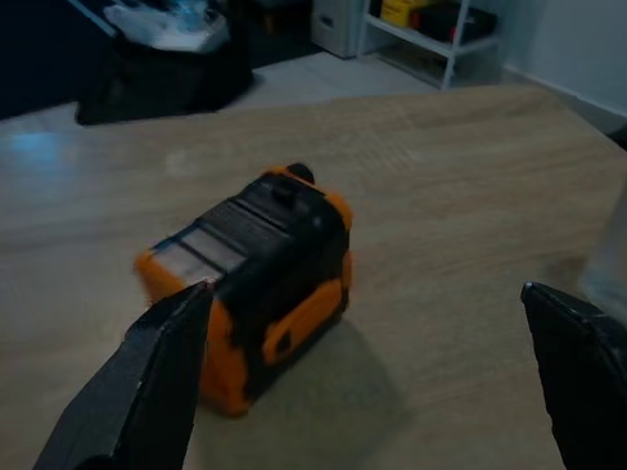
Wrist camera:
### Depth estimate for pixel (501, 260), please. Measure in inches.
11.2 in, roughly.

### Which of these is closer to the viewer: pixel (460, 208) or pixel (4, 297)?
Looks like pixel (4, 297).

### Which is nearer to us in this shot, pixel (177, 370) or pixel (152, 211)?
Looks like pixel (177, 370).

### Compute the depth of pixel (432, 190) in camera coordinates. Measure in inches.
13.2 in, roughly.

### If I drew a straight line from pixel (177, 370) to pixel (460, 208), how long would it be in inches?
About 10.5 in.

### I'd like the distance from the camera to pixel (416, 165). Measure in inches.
14.1 in or so.

